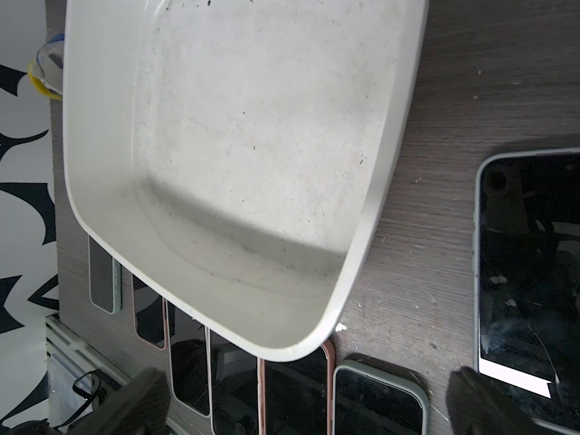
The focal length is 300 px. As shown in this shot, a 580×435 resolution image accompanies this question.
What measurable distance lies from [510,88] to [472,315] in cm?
13.5

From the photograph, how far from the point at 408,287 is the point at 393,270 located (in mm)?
16

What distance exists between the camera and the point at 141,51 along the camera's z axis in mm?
342

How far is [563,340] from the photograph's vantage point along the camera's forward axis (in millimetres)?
156

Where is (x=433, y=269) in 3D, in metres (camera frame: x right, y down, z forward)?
(0.101, 0.034, 0.201)

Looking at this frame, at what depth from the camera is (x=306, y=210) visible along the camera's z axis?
0.260 meters

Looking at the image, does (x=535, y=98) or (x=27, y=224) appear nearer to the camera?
(x=535, y=98)

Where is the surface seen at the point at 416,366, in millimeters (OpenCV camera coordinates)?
(95, 103, 217)

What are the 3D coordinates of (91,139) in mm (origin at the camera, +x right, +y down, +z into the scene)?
(-214, -80, 347)

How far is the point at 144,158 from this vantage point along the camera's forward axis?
37.8 cm

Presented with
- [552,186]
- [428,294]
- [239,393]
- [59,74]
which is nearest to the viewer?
[552,186]

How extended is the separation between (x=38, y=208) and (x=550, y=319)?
0.782 m

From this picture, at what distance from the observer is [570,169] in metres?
0.146

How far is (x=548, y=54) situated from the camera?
15.2cm

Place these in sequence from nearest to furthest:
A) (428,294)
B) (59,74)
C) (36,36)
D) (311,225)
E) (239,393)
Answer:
(428,294) → (311,225) → (239,393) → (59,74) → (36,36)

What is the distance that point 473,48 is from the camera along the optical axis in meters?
0.173

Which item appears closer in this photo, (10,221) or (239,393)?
(239,393)

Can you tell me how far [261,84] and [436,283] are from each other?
0.215m

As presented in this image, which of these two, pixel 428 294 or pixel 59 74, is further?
pixel 59 74

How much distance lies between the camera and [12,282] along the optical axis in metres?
0.622

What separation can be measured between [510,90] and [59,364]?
812 mm

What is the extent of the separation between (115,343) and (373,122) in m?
0.510

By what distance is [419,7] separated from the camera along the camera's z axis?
0.118m
